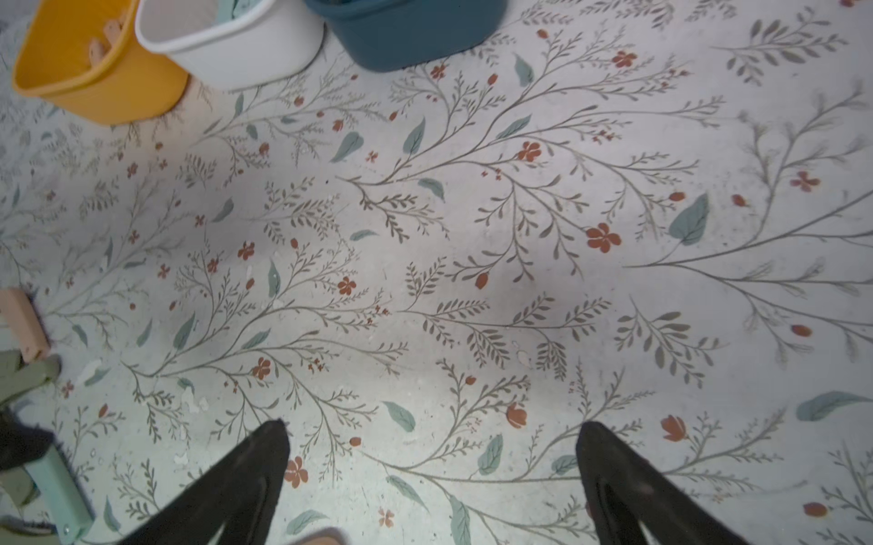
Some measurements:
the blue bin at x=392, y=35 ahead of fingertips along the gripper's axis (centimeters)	21.9
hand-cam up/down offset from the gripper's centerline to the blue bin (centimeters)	13.1 up
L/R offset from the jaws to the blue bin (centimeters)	3.3 to the left
